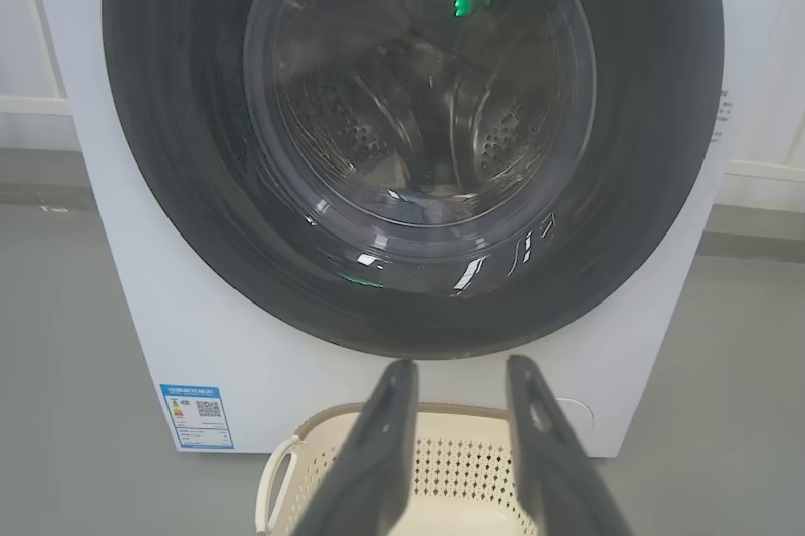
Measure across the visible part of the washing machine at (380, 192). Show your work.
Real span ≈ 59.7 cm
Endpoints: (93, 192), (715, 192)
Apparent span = 715 − 93 = 622 px
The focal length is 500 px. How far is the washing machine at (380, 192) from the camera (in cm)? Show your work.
Distance = focal length × real span ÷ apparent span = 500 × 59.7 ÷ 622 = 48.0 cm
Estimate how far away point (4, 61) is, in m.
1.11
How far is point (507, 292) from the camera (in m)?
0.49
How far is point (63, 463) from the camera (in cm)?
62.8
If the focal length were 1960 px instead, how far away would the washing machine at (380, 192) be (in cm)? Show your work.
Distance = focal length × real span ÷ apparent span = 1960 × 59.7 ÷ 622 = 188.1 cm
